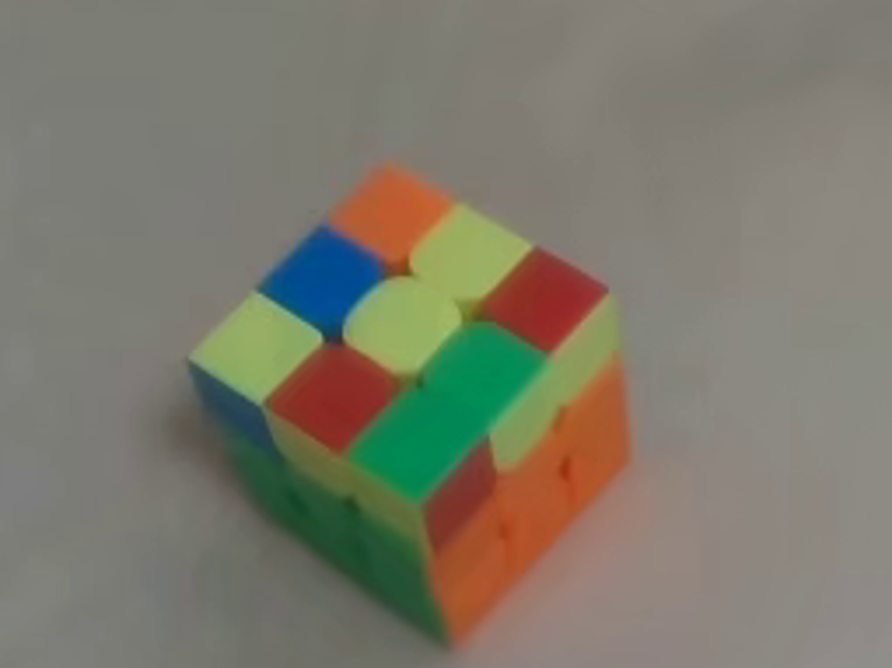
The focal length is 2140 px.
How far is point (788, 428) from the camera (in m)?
0.434
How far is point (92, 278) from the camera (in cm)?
46.0
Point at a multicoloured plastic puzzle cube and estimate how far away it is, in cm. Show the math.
Pixel: (414, 389)
Edges: (283, 255), (569, 523)
Size in pixels = √((569 − 283)² + (523 − 255)²) = 392 px
Actual size ≈ 7.5 cm
Depth = focal length × actual size / size in pixels = 2140 × 7.5 / 392 = 40.9 cm
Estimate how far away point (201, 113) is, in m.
0.486
